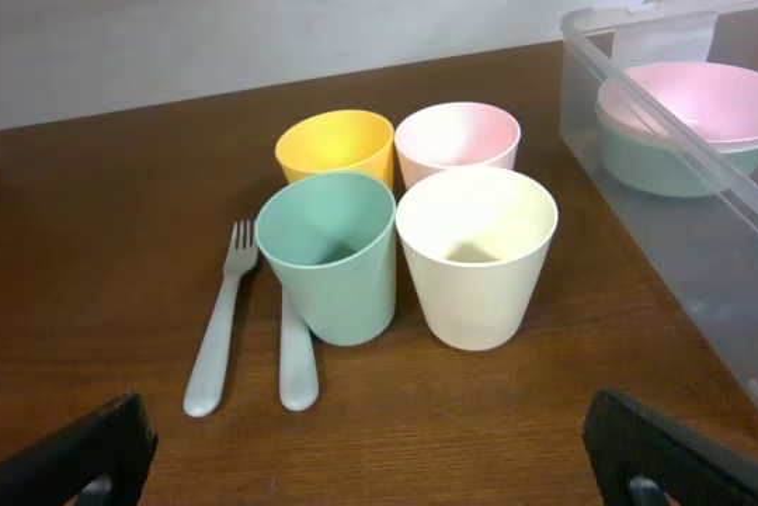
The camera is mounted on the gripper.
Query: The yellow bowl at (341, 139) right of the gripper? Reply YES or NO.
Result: NO.
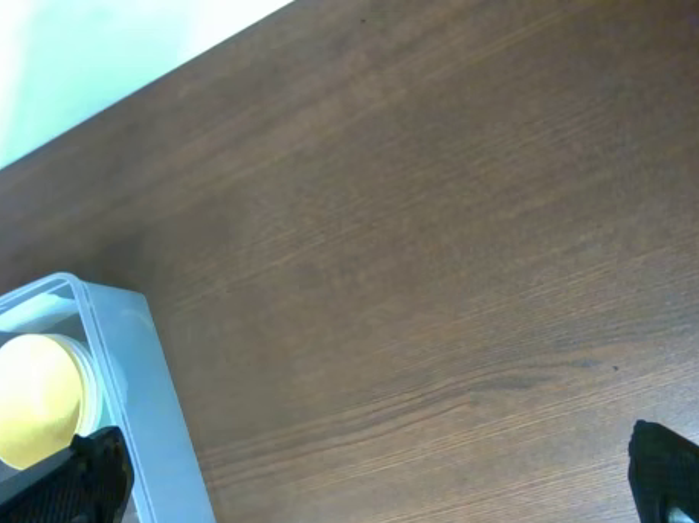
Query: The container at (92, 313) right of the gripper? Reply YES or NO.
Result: NO.
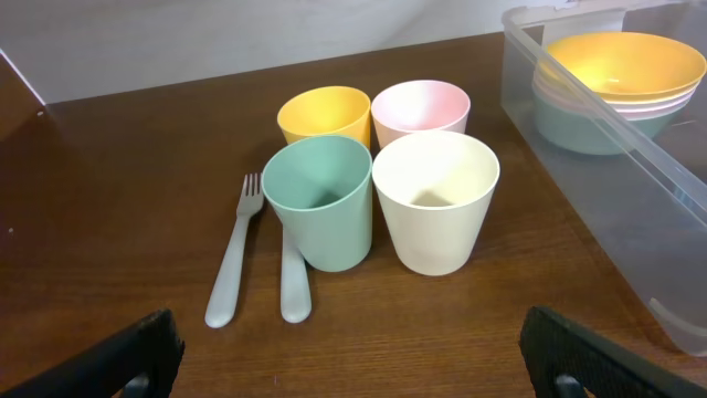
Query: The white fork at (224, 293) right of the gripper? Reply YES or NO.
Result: NO.
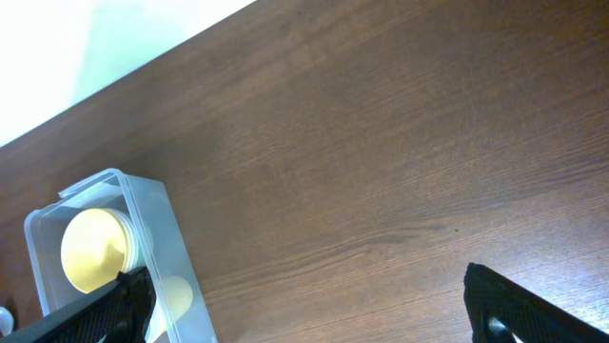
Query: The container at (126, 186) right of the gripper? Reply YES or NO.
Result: NO.
